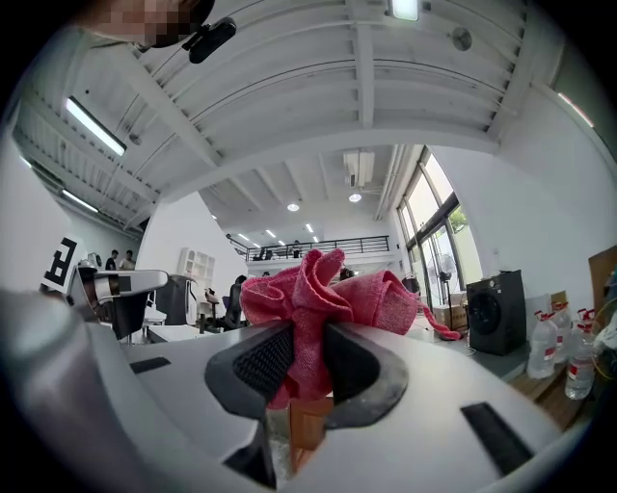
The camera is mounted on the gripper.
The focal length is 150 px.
Which one's further back, the spot at pixel [183, 202] or the spot at pixel [203, 283]?
(1) the spot at pixel [183, 202]
(2) the spot at pixel [203, 283]
2
What's the 3D distance the spot at pixel [183, 202] to the spot at pixel [203, 283]?
(1) 2.16m
(2) 1.09m
(3) 4.31m
(4) 0.54m
1
What's the camera's distance to the spot at pixel [216, 277]?
(1) 28.17m
(2) 3.78m
(3) 14.42m
(4) 7.38m
2
Is the spot at pixel [181, 254] less than 1m away from where the picture was taken?
(1) No
(2) Yes
1
The spot at pixel [390, 247] — depth?
(1) 3.58m
(2) 5.85m
2
